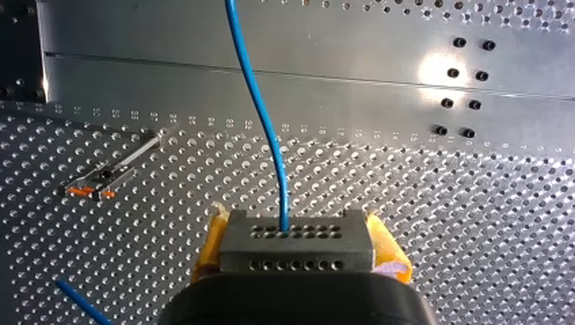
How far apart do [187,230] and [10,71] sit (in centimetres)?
24.5

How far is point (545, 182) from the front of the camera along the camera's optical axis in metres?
0.460

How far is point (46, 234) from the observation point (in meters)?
0.476

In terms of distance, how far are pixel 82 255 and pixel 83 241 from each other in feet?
0.060

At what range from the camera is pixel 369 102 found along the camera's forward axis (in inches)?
16.96

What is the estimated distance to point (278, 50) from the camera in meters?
0.414

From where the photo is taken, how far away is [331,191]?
46.2 cm

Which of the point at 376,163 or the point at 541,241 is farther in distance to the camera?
the point at 541,241

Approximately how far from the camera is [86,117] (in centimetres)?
43.3

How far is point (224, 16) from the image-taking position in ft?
1.323

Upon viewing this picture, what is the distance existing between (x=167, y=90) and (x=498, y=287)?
453 millimetres

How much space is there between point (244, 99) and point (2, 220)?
31.4 centimetres

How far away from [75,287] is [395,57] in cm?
45.7

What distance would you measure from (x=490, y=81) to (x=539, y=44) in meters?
0.058

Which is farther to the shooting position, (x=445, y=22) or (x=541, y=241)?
(x=541, y=241)

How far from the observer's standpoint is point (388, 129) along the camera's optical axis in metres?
0.440

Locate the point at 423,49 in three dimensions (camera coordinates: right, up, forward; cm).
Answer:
(13.6, 12.6, 41.4)

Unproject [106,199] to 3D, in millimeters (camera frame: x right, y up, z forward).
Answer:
(-207, -29, 464)

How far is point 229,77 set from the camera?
42.2 cm

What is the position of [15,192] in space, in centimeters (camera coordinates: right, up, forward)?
(-30.7, -2.1, 45.9)
